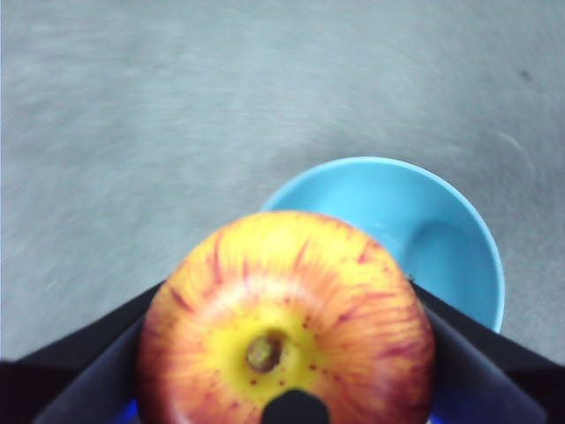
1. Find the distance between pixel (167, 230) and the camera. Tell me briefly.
Its depth is about 10.4in.
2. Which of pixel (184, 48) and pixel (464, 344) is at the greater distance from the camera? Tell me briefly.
My answer is pixel (184, 48).
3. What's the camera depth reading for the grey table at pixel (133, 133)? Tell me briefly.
I'd say 11.2in.
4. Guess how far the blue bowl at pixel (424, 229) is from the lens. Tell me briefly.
Its depth is about 8.4in.
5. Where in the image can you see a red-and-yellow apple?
(288, 308)
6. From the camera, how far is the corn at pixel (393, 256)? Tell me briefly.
I don't see the corn anywhere in the frame.
